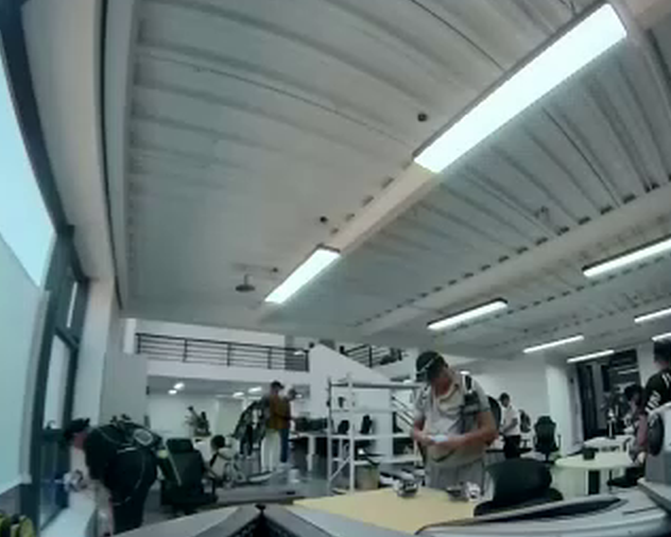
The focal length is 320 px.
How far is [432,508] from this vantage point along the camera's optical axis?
1.418 m

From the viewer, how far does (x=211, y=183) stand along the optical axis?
2249 millimetres

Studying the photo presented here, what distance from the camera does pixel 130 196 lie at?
2195 millimetres

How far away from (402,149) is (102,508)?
353.8 cm

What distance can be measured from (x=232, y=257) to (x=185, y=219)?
73.3 centimetres

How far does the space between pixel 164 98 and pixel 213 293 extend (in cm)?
268.0

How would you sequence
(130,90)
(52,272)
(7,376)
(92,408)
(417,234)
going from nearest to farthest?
1. (7,376)
2. (130,90)
3. (52,272)
4. (92,408)
5. (417,234)

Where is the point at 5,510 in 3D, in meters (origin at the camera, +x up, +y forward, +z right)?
(-1.201, 0.795, -1.713)

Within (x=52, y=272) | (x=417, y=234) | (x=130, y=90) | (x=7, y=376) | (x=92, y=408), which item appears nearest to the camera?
(x=7, y=376)

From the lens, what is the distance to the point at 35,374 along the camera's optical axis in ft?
4.364

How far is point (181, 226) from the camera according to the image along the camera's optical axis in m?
2.610

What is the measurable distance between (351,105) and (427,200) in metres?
1.114

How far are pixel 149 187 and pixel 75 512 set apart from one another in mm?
2665

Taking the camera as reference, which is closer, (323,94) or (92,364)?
(323,94)

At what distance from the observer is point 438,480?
188.5cm

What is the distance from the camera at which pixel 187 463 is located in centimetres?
270.7

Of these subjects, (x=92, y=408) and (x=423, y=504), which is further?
(x=92, y=408)

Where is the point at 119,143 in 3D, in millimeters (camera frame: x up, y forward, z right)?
(785, 1586, -1169)

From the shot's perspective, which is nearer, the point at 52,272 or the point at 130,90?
the point at 130,90

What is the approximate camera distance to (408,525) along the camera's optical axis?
1.159 metres

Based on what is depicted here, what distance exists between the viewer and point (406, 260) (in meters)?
3.510

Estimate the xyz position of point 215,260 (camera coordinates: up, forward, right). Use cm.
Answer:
(11.9, 316.2, -120.7)

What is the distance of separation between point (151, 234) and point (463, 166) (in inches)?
101.73
